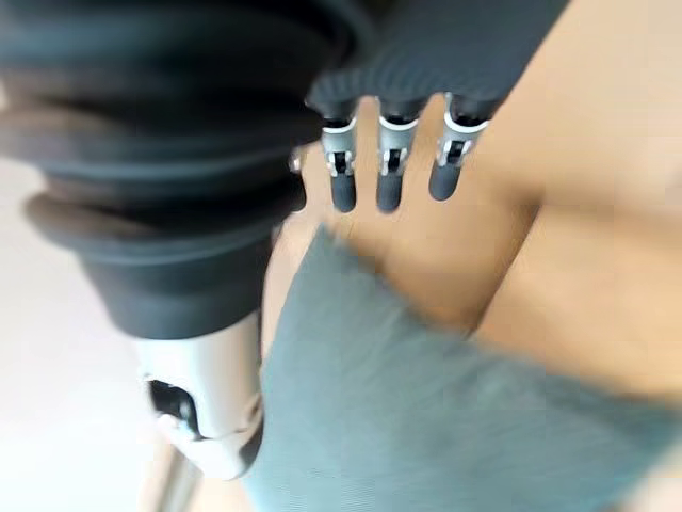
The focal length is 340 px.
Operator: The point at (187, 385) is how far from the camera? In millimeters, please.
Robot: That's 76 millimeters.
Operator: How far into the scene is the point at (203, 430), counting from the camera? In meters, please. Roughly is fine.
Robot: Estimated at 0.10 meters.
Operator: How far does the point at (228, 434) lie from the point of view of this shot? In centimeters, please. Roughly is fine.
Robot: That's 10 centimeters.
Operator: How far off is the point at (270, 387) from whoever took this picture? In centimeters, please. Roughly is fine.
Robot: I'd say 47 centimeters.
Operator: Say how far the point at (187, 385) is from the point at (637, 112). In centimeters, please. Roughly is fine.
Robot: Close to 34 centimeters.
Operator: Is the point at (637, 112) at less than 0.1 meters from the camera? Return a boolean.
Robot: False
